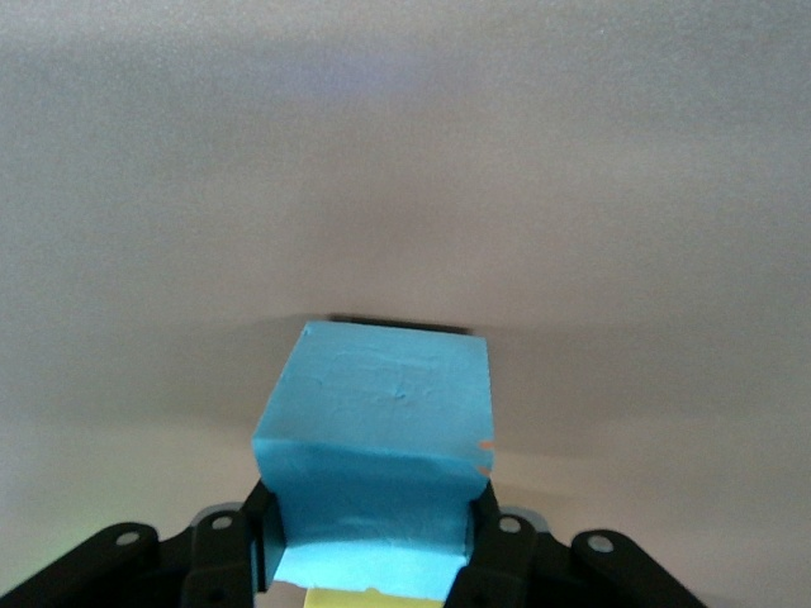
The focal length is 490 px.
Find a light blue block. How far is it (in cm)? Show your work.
Pixel: (373, 437)
Opposite edges: (254, 448), (488, 470)
Span in the image = √((488 − 254)² + (470 − 448)²) = 235 px
Actual span ≈ 5.8 cm
Distance from the camera = focal length × actual span ÷ span in the image = 490 × 5.8 ÷ 235 = 12.1 cm
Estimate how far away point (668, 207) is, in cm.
14.7
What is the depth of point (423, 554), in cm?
13.6
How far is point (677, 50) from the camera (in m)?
0.13
